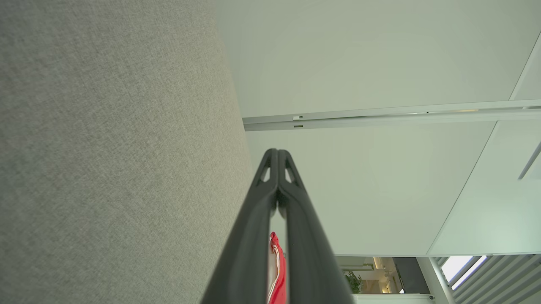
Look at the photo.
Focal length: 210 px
(1) Which of these two is further from the camera: the spot at <243, 179>, the spot at <101, 112>?
Solution: spot at <243, 179>
(2) farther from camera: the spot at <346, 147> or the spot at <340, 238>?
Solution: spot at <340, 238>
(3) How far is the spot at <472, 204> from the spot at <243, 179>, in cm? Just the number.
Solution: 120.0
(4) What's the spatial distance between the spot at <196, 228> and the spot at <340, 238>, in cm? Just the number.
Solution: 117.7
(5) For the spot at <220, 46> and the spot at <196, 228>, whose distance to the camera is larger?
Solution: spot at <220, 46>
(6) Check whether the distance from the camera to the spot at <472, 204> exceeds 40 centimeters.
Solution: yes
(7) What's the spatial distance between the spot at <346, 147> and the spot at <101, 112>, in cm? Just the number.
Solution: 81.9
